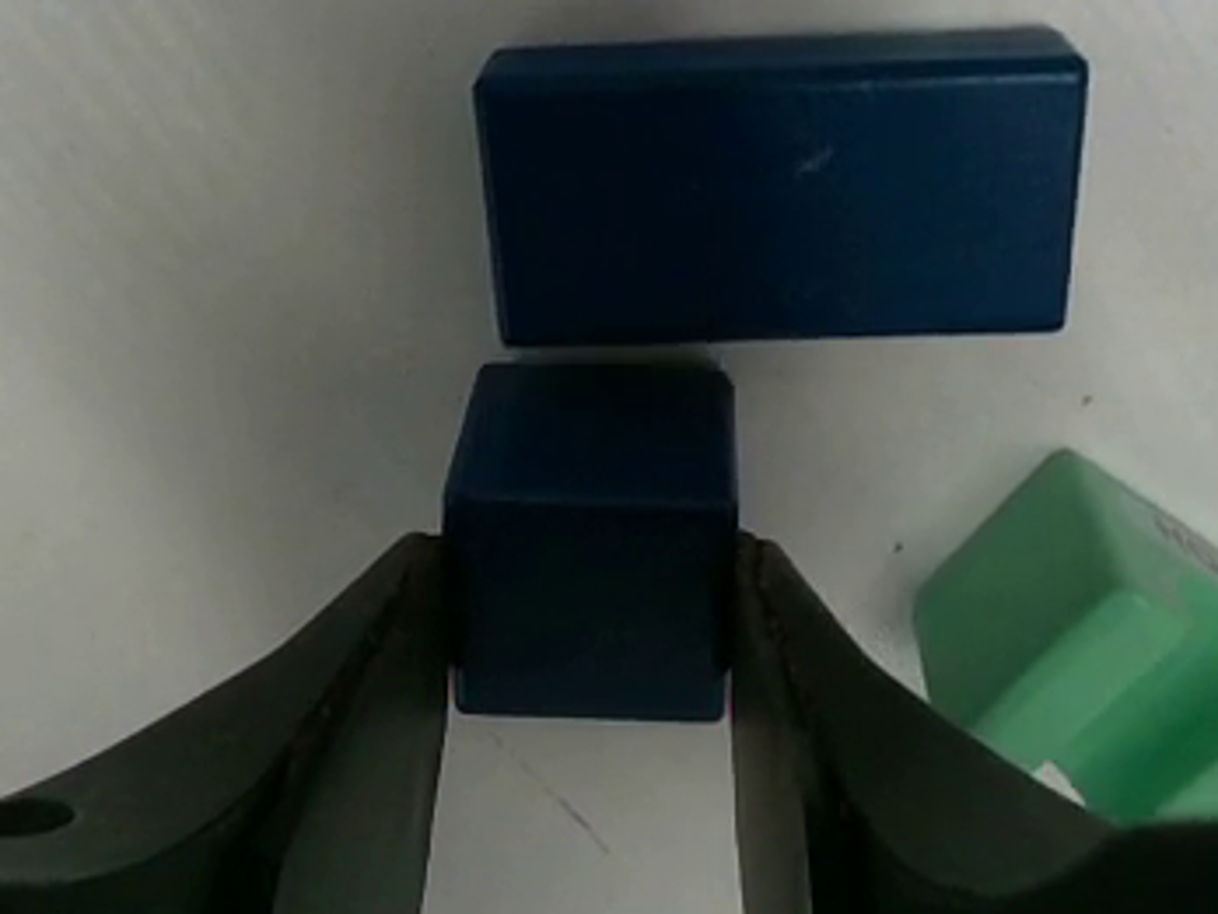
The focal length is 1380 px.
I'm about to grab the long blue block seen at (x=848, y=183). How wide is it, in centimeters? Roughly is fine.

3 cm

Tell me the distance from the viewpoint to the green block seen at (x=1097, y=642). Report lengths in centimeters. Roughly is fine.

15 cm

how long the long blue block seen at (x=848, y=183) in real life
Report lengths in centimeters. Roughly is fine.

6 cm

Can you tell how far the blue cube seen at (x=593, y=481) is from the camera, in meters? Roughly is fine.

0.14 m

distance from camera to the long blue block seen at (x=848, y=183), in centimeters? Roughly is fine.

14 cm

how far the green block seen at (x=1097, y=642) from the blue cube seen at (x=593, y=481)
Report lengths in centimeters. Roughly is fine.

6 cm

